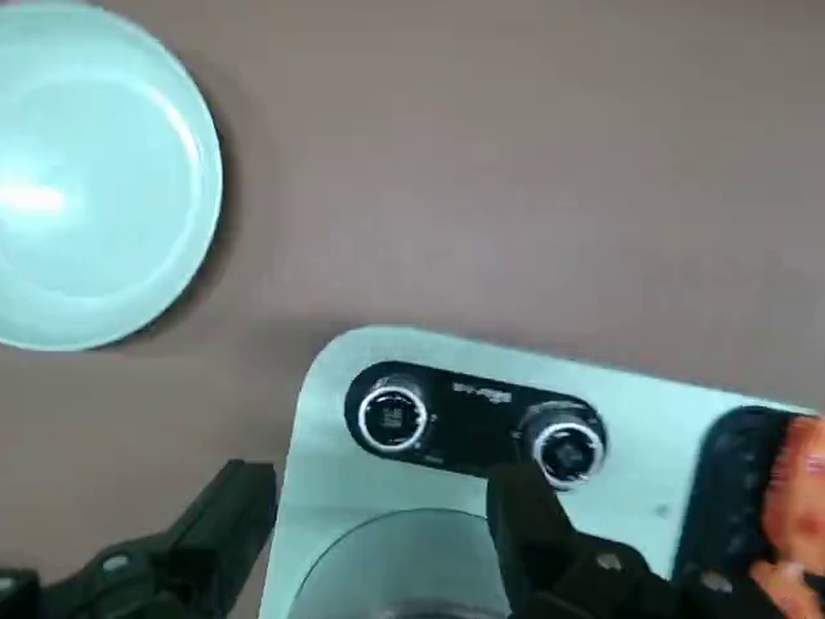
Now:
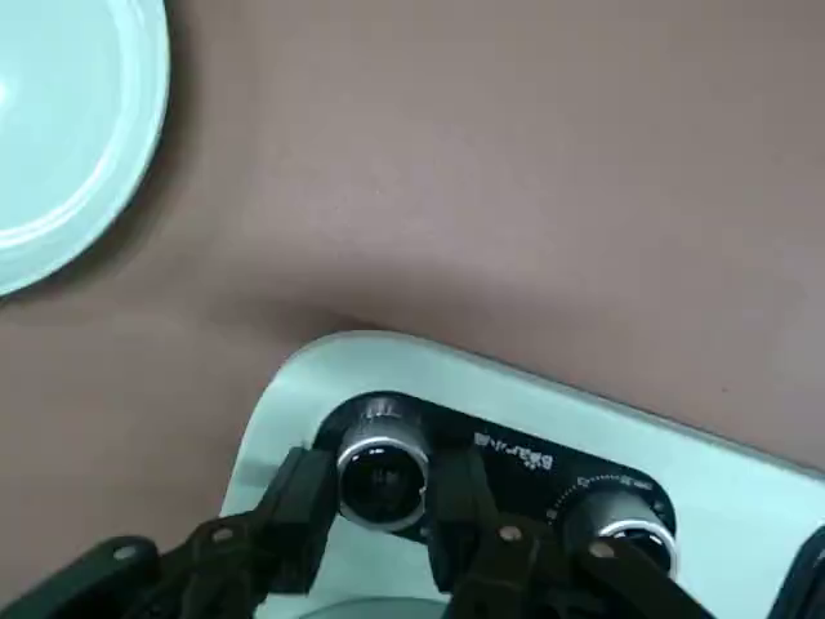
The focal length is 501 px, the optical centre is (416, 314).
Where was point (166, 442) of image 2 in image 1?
[243, 430]
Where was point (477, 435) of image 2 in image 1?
[455, 384]
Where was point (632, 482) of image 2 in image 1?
[569, 405]
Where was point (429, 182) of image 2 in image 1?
[408, 217]
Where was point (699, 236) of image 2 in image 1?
[613, 228]
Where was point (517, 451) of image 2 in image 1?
[484, 392]
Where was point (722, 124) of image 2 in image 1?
[616, 145]
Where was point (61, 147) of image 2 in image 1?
[154, 229]
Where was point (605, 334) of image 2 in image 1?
[554, 310]
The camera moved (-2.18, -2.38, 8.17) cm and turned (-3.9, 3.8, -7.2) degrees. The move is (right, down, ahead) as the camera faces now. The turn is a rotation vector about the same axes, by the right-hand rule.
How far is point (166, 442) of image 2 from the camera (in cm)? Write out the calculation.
Same point in image 1: (243, 430)
Lens distortion: small
With the camera's turn undone = (243, 430) rotated by (3.9, -3.8, 7.2) degrees = (196, 372)
Shift in y = 372 - 442 = -70 px
Pixels from centre = 372 - 314 = 58 px
Depth = (focal length * move down - pixels from centre * move ahead) / shift = (501 * (-2.38) - 58 * 8.17) / (-70) = (-1192.38 - 473.86) / (-70) = -1666.24 / (-70) = 23.8 cm
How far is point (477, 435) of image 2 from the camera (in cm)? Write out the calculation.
Same point in image 1: (455, 384)
Lens distortion: small
With the camera's turn undone = (455, 384) rotated by (3.9, -3.8, 7.2) degrees = (415, 352)
Shift in y = 352 - 435 = -83 px
Pixels from centre = 352 - 314 = 38 px
Depth = (focal length * move down - pixels from centre * move ahead) / shift = (501 * (-2.38) - 38 * 8.17) / (-83) = (-1192.38 - 310.46) / (-83) = -1502.84 / (-83) = 18.1 cm
